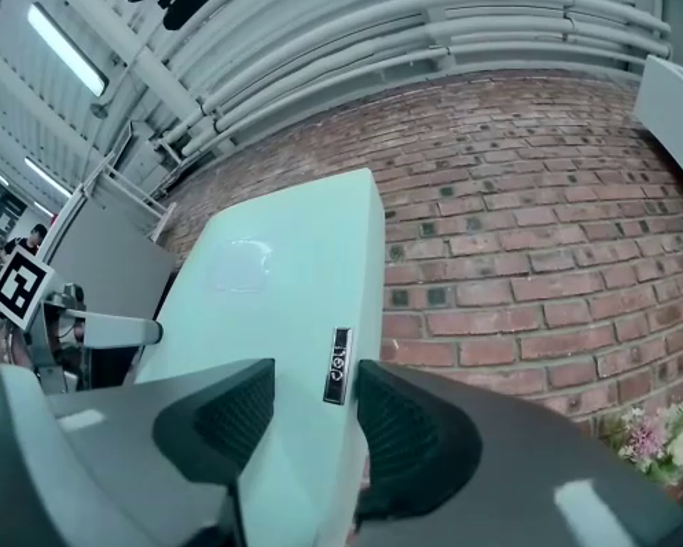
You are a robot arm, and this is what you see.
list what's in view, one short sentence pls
Two dark gripper fingers, a mint-green boxy object with a badge, a brick wall, white pipes, ceiling lights, flowers, a black-and-white marker and a person in the background.
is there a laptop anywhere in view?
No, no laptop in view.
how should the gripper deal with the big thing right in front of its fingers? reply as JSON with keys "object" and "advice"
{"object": "large pale mint-green boxy thing with a small dark badge", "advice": "Don't try to lift it whole; approach slowly, touch the edge gently and avoid scraping the glossy surface or badge."}
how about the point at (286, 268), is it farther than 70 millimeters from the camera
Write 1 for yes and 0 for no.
1
